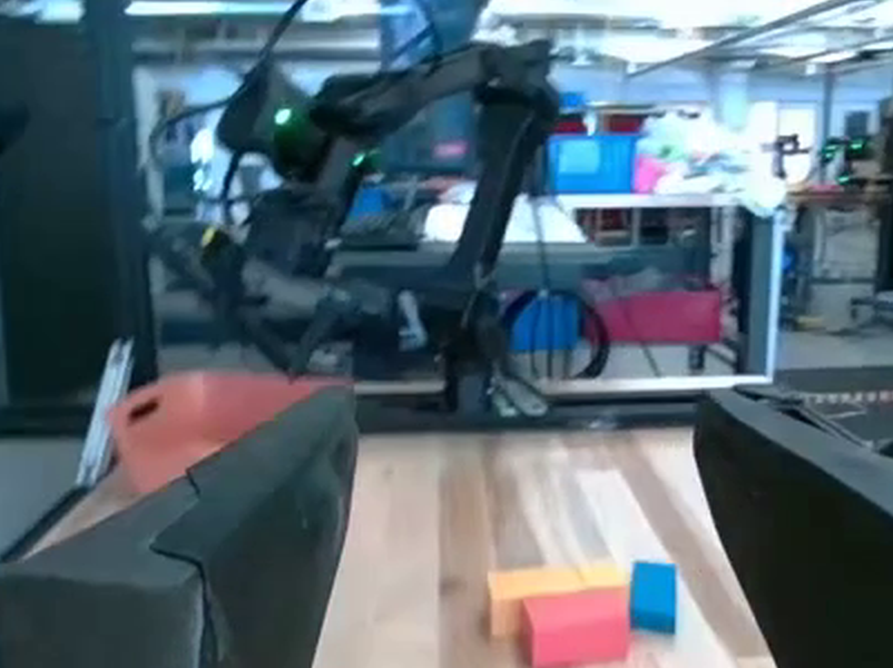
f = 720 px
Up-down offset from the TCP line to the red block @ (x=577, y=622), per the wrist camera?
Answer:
0.280 meters down relative to the gripper axis.
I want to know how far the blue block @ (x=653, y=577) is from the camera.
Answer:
Estimated at 0.497 meters.
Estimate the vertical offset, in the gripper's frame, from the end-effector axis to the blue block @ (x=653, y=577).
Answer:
Just 0.302 meters down.
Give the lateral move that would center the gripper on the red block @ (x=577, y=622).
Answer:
Just about 0.058 meters to the right.
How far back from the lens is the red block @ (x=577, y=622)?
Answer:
It's about 0.432 meters away.
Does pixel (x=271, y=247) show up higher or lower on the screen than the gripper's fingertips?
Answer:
In the picture, pixel (x=271, y=247) appears higher than the gripper's fingertips.
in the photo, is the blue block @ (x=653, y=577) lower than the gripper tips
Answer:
Yes.
